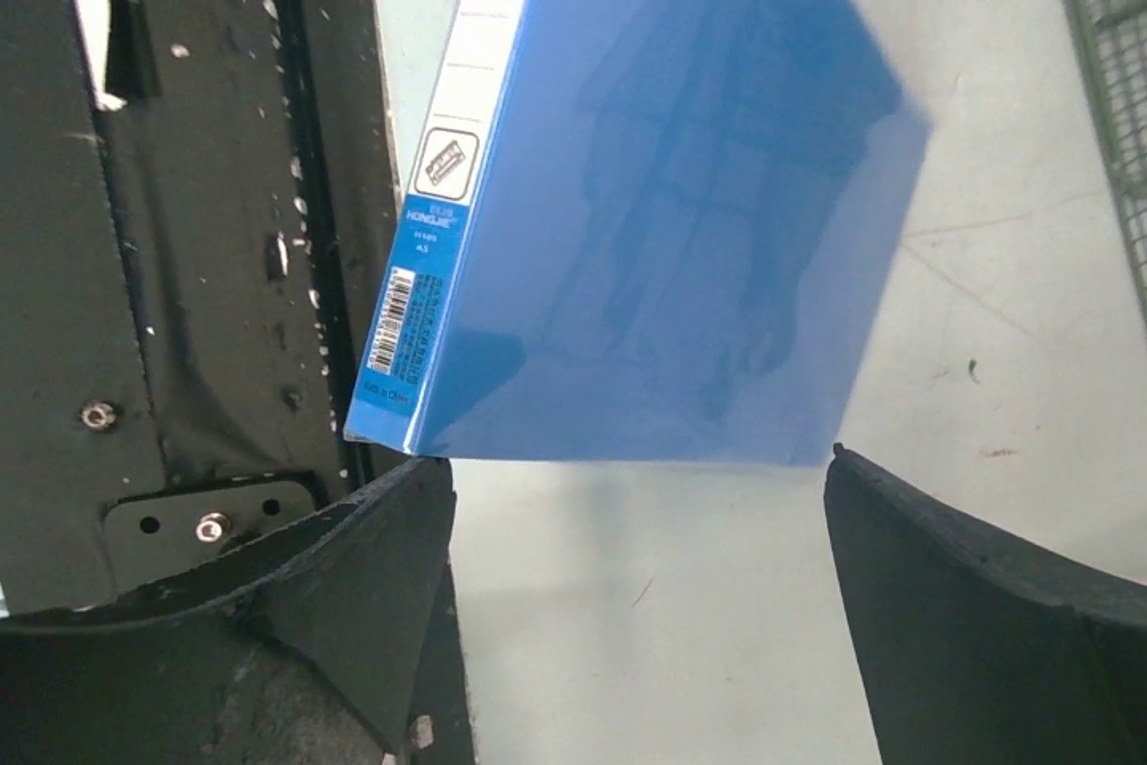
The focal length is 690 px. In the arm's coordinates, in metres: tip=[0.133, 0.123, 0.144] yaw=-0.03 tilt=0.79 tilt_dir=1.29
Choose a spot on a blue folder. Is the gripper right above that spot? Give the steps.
Blue folder: at (671, 160)
Where the gripper would land: (615, 436)
Error right in the picture ≈ 0.014 m
Error up in the picture ≈ 0.067 m
Picture right, in the arm's axes = (cos(yaw), sin(yaw)) = (cos(-0.03), sin(-0.03)) = (1.000, -0.030)
Picture up, in the arm's axes = (-sin(yaw), cos(yaw)) = (0.030, 1.000)
Move = error right × picture right + error up × picture up = 0.014 × (1.000, -0.030) + 0.067 × (0.030, 1.000) = (0.016, 0.067) m
Goal = tip + move = (0.133, 0.123) + (0.016, 0.067) = (0.149, 0.190) m
Length of the move = √(0.016² + 0.067²) = 0.069 m
Lined up (within 0.02 m)? 0.069 ≥ 0.02, so no
